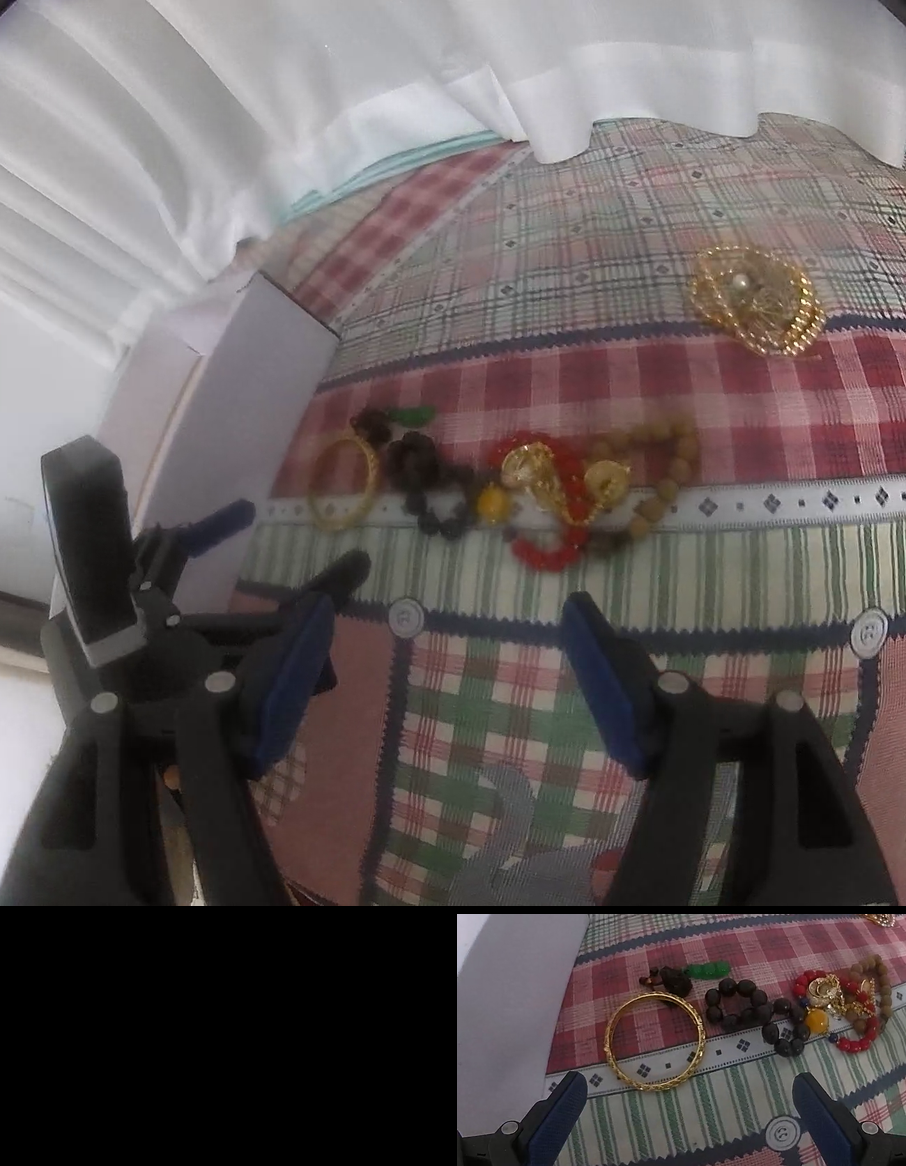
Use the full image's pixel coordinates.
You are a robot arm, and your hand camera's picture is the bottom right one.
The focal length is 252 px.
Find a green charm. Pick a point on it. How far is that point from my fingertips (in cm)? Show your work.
Where the fingertips would meet: pixel (688, 1068), depth ≈ 13.1 cm
Green charm: pixel (710, 970), depth ≈ 18.0 cm
Ahead = object depth − fingertip depth = 18.0 − 13.1 = 4.9 cm
Right of the fingertips ≈ 1.6 cm
Down from the fingertips ≈ -5.9 cm
Straight-line distance = √(ahead² + right² + down²) = √(4.9² + 1.6² + (-5.9)²) = 7.8 cm
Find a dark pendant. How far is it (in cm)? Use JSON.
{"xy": [672, 983], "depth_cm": 17.2}
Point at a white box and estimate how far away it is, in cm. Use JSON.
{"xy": [500, 962], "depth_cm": 10.2}
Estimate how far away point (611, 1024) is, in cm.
16.0
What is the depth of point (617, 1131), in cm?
13.3
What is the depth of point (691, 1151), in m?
0.128
